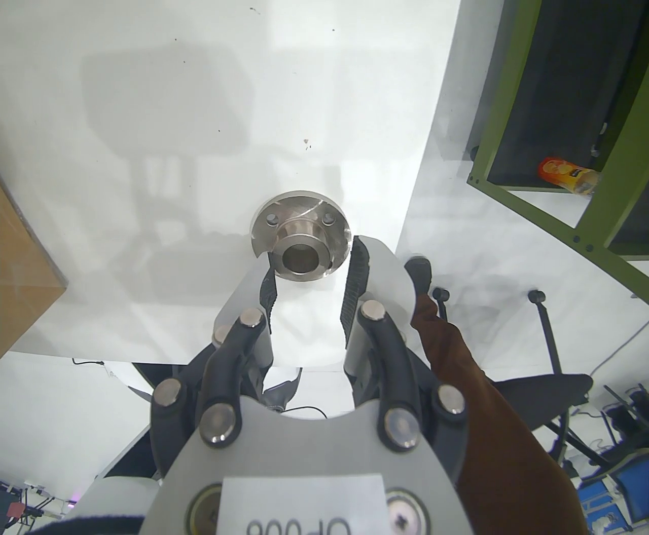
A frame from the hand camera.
Prompt: Is pixel x=516, y=373 less than 100 in from the camera? Write 1 for yes and 0 for no.
Response: 1

Prompt: Is pixel x=117, y=429 less than 100 in from the camera? Write 1 for yes and 0 for no.
Response: 1

Prompt: Is pixel x=492, y=147 less than 50 in from the camera? Write 1 for yes and 0 for no.
Response: 1

Prompt: Is pixel x=88, y=160 less than 3.1 in from the camera? Write 1 for yes and 0 for no.
Response: 0

Prompt: Is pixel x=553, y=474 less than 30 in from the camera? Write 1 for yes and 0 for no.
Response: 1

Prompt: Is pixel x=307, y=330 less than 10 in from the camera? Write 1 for yes and 0 for no.
Response: 1

Prompt: how far away is pixel x=192, y=69 from the camera in this shot
In inches, please. Leave out the unit.
Response: 3.8

Prompt: Work out how far pixel x=88, y=160 is from pixel x=553, y=474. In inches, please. Leave out the unit.
Response: 31.3

